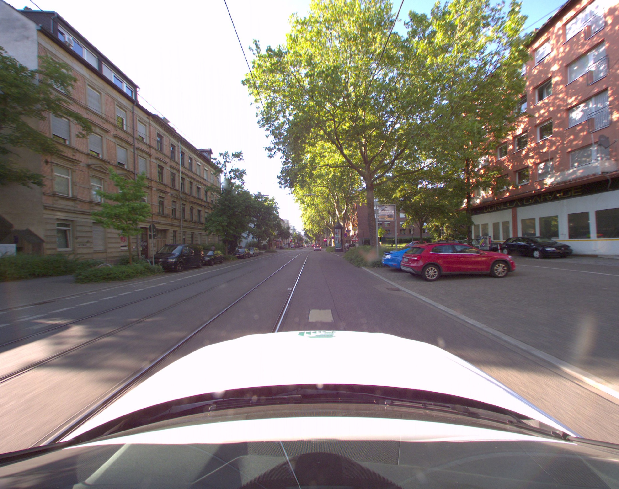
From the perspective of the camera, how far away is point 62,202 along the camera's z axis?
15.0m

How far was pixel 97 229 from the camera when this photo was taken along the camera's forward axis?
58.3 feet

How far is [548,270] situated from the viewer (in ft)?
32.2

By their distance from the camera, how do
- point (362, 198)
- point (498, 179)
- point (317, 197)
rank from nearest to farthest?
point (498, 179) → point (362, 198) → point (317, 197)

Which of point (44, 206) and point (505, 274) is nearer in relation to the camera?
point (505, 274)

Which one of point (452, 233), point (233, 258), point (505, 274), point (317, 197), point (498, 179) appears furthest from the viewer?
point (452, 233)

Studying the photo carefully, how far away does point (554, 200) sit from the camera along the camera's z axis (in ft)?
53.8

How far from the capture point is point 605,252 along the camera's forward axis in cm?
1364

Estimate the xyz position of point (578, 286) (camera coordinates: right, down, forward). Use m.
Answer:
(7.83, 1.28, 6.84)

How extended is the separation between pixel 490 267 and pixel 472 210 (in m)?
18.5

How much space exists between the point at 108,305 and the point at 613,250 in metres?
23.9

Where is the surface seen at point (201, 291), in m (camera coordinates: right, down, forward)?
(-3.82, 1.63, 7.90)

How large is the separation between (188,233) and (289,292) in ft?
91.7

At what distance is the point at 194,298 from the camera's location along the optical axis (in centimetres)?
684

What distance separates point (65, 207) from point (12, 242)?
10.3ft

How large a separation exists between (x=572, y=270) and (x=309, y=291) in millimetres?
11020

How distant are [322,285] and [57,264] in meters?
15.5

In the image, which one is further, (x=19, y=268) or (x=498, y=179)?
(x=498, y=179)

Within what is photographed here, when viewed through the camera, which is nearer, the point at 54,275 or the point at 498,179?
the point at 54,275

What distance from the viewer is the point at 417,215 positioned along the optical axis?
97.5ft

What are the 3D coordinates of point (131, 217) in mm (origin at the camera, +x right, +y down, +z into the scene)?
(-10093, -1400, 12809)

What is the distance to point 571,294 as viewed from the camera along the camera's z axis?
623 cm

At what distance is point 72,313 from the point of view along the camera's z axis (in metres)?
5.66
